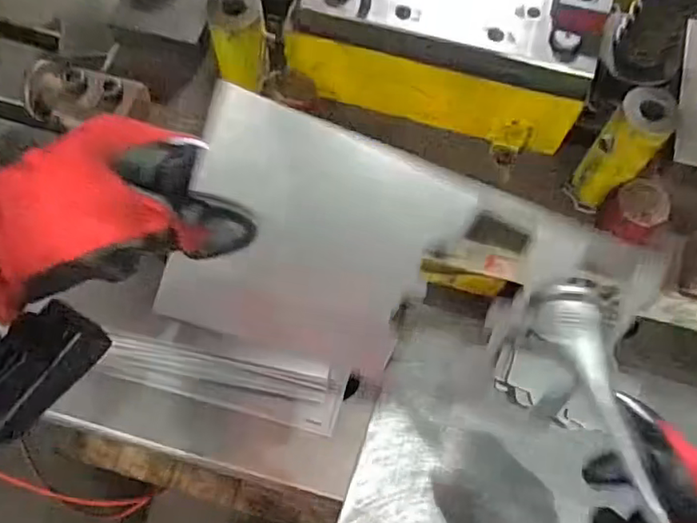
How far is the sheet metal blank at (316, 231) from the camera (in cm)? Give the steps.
Edge pixels: (202, 127), (477, 213)
Real size ≈ 14.5 cm
Size in pixels = √((477 − 202)² + (213 − 127)²) = 288 px
Focal length ≈ 600 px
Distance = focal length × real size ÷ size in pixels = 600 × 14.5 ÷ 288 = 30.2 cm
